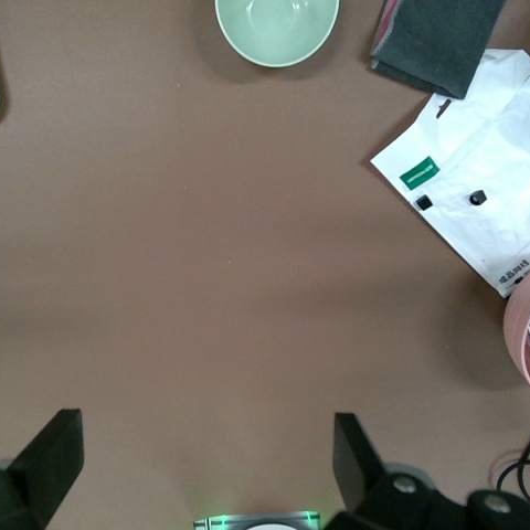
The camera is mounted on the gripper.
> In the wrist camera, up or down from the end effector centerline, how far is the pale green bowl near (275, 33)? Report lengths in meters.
0.274 up
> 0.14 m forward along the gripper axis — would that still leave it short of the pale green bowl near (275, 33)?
Yes
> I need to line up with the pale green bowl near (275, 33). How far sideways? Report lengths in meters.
0.051 to the right
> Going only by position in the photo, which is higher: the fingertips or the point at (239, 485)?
The fingertips
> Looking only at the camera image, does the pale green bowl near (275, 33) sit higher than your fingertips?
Yes
